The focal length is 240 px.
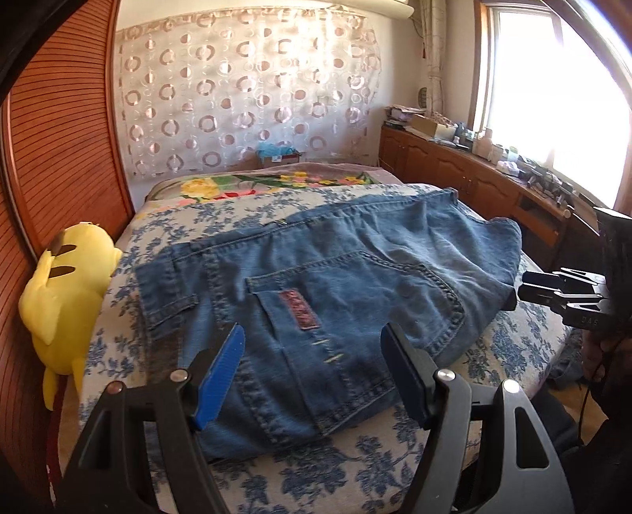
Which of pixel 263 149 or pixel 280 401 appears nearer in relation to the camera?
pixel 280 401

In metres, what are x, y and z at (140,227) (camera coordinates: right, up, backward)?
(-0.307, 0.063, -0.346)

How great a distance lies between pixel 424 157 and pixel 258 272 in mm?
1889

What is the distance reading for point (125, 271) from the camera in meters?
0.261

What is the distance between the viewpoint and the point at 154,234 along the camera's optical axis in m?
0.333

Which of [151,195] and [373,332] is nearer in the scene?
[373,332]

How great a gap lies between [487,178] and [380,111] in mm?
1275

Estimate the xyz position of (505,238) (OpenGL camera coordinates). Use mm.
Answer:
(303, 39, -297)

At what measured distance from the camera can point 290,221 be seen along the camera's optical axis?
0.901 feet

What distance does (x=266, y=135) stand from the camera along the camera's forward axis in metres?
1.825

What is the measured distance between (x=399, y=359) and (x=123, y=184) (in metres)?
1.351

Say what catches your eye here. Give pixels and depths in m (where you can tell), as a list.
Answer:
- wooden slatted wardrobe (59, 138)
- small cardboard box (279, 157): 1.803 m
- yellow plush toy (67, 297)

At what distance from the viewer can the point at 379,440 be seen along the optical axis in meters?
0.134

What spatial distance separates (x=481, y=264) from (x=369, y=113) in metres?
2.163

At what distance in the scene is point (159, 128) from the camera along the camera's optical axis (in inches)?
57.26

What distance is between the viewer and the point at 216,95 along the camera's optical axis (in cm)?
146.3

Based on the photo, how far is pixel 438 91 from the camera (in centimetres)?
154.1

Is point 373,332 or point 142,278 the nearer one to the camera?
point 373,332
